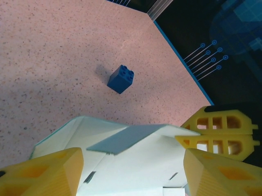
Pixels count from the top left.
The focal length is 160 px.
| the surface at (254, 95) distance to camera | 58.4 centimeters |
| the small dark blue studded cube located at (121, 78) z-depth | 28.6 centimeters |
| range to the surface at (153, 144) | 16.4 centimeters |
| the surface at (185, 7) depth value | 65.3 centimeters |
| the surface at (202, 93) distance from the small dark blue studded cube located at (121, 78) | 45.1 centimeters |
